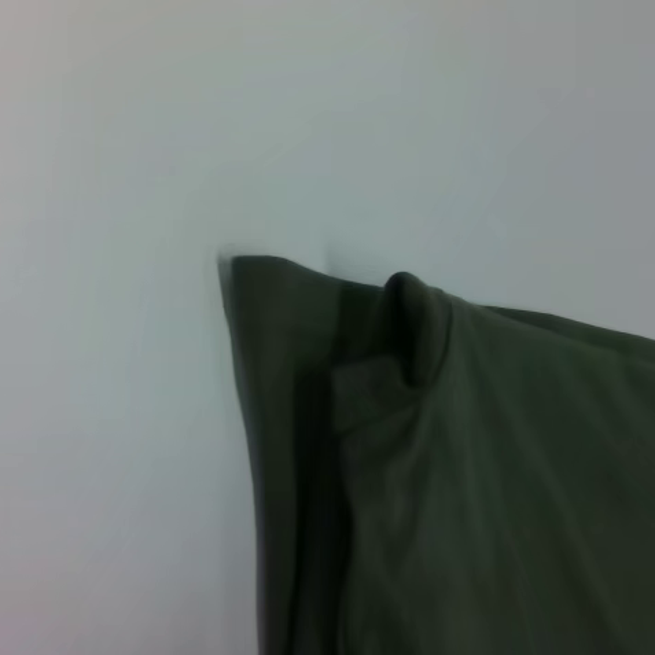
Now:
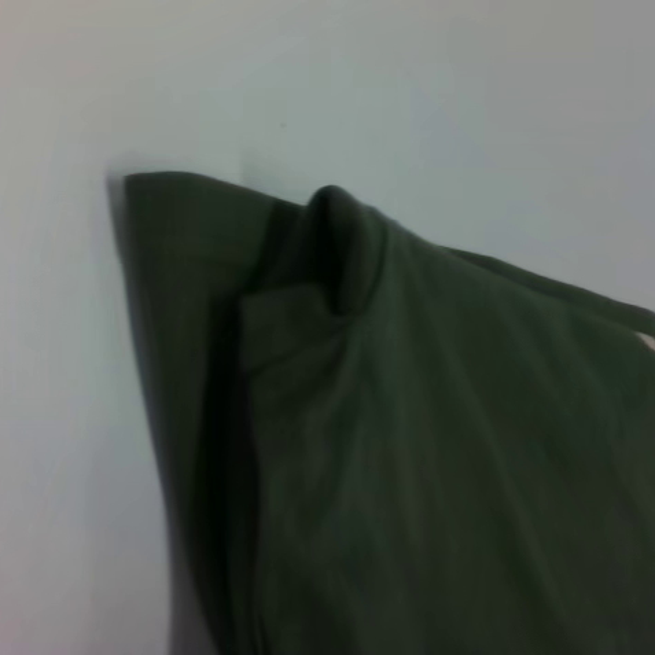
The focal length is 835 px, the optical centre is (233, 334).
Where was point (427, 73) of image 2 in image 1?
[483, 156]
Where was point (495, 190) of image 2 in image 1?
[549, 254]
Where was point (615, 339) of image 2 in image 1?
out of view
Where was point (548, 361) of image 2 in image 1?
[603, 407]
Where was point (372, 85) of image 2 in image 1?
[435, 173]
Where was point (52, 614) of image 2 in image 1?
[194, 630]
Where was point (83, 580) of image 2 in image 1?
[215, 603]
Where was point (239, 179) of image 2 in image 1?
[324, 267]
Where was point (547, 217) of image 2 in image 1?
[599, 274]
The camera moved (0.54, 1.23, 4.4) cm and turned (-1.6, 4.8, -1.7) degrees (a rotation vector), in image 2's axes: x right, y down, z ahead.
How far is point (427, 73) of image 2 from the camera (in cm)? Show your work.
Same point in image 1: (483, 156)
Lens distortion: small
Corrected for the turn = (483, 156) rotated by (1.6, -4.8, 1.7) degrees = (415, 142)
Shift in y = 142 - 73 = 69 px
Pixels from centre = 142 - 334 = -192 px
Depth = (focal length * move down - pixels from centre * move ahead) / shift = (835 * 1.23 - (-192) * 4.4) / 69 = (1027.05 - (-844.8)) / 69 = 1871.85 / 69 = 27.1 cm
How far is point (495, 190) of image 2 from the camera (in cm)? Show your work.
Same point in image 1: (549, 254)
Lens distortion: small
Corrected for the turn = (549, 254) rotated by (1.6, -4.8, 1.7) degrees = (475, 241)
Shift in y = 241 - 190 = 51 px
Pixels from centre = 241 - 334 = -93 px
Depth = (focal length * move down - pixels from centre * move ahead) / shift = (835 * 1.23 - (-93) * 4.4) / 51 = (1027.05 - (-409.2)) / 51 = 1436.25 / 51 = 28.2 cm
